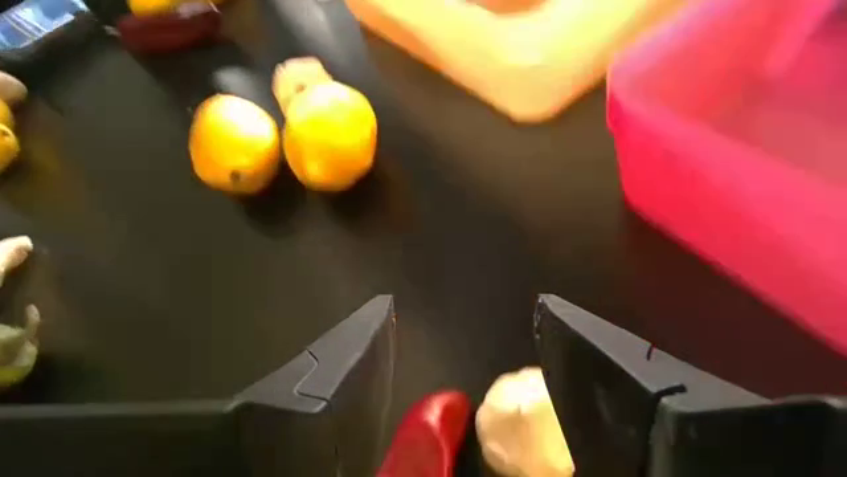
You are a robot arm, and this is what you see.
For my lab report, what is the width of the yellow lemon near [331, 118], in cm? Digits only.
4.9
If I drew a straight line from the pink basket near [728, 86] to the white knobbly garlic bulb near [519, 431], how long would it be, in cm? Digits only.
18.6
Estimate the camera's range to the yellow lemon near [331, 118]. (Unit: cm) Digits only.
22.6
